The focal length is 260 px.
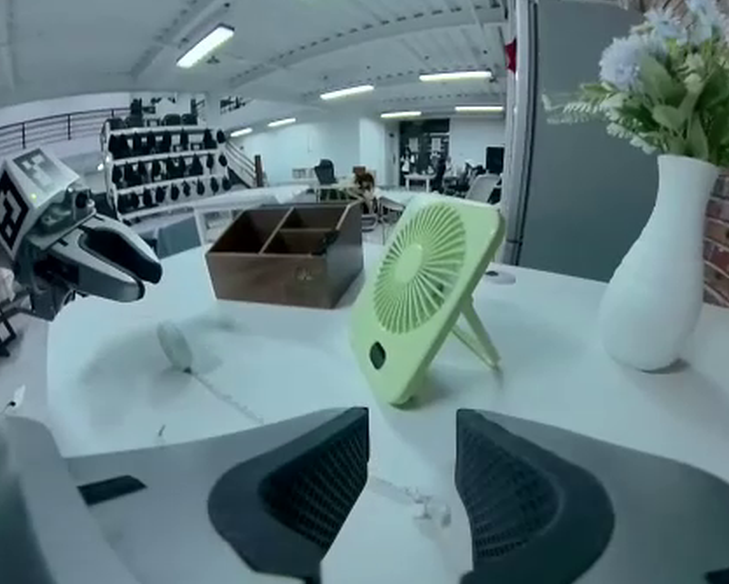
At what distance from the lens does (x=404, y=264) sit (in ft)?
0.743

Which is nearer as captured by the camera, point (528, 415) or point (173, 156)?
point (528, 415)

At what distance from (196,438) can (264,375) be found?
0.082 metres

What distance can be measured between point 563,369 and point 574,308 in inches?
5.59

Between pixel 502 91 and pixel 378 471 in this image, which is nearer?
pixel 378 471

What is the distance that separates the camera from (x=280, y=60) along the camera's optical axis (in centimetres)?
314.9

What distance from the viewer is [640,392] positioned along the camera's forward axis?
155 mm

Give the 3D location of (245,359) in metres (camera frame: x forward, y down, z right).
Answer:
(0.267, 0.069, -0.124)

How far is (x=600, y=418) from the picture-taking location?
149 millimetres

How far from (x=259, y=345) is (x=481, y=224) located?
25.4 centimetres

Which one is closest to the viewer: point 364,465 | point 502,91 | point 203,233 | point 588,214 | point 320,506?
point 320,506

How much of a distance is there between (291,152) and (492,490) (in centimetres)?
519.2

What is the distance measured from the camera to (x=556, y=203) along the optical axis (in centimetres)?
67.5

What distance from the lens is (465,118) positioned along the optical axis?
3.765 meters

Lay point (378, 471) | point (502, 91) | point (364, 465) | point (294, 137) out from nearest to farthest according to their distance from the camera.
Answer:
point (364, 465) < point (378, 471) < point (502, 91) < point (294, 137)

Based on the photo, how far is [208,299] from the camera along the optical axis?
1.308 feet

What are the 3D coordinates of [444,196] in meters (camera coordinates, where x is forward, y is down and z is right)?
(0.209, -0.081, 0.067)

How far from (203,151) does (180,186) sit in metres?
0.723

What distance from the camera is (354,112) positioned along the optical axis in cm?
401.3

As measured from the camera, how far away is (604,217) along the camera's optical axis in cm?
60.7

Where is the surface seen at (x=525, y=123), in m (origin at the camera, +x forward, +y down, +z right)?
(0.627, -0.520, 0.475)

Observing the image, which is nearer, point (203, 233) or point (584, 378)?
point (584, 378)

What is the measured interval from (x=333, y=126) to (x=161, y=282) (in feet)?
15.077
